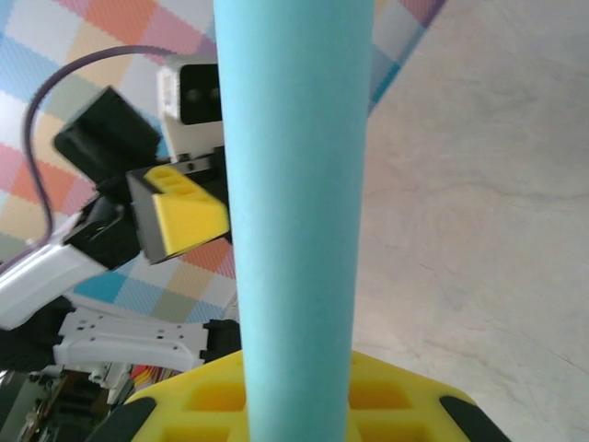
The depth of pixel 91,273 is 386 mm.
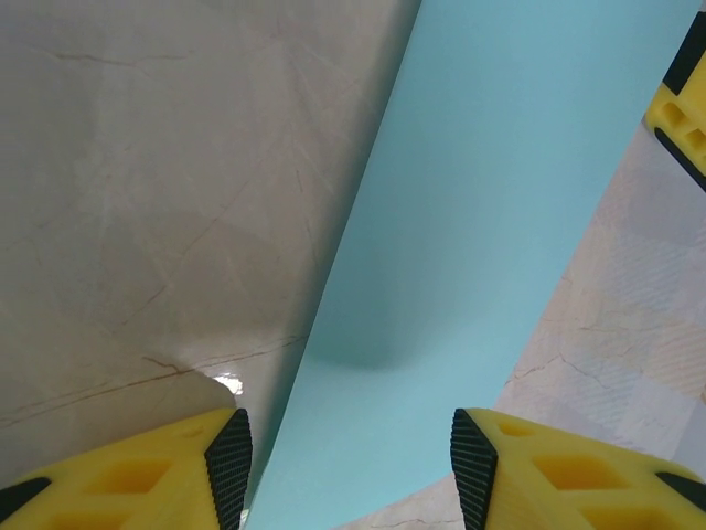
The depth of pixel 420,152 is 101 mm.
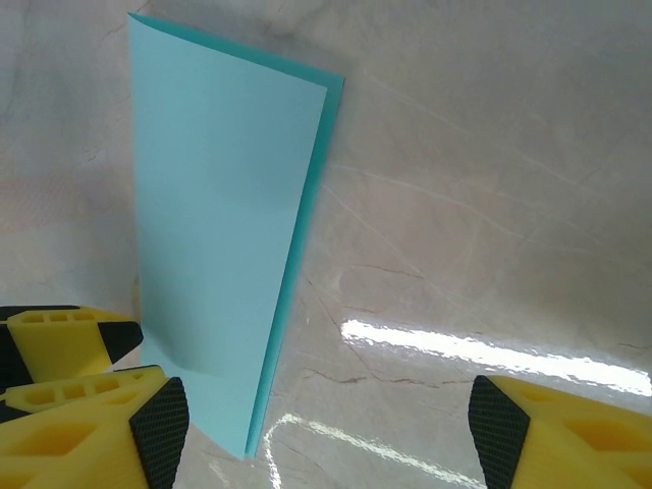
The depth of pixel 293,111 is 132 mm.
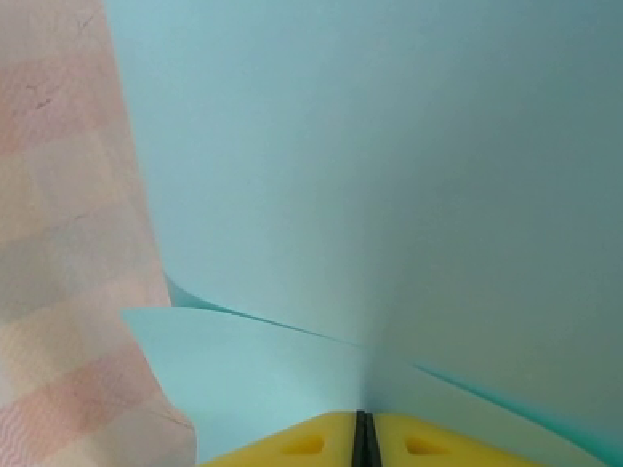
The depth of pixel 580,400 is 64 mm.
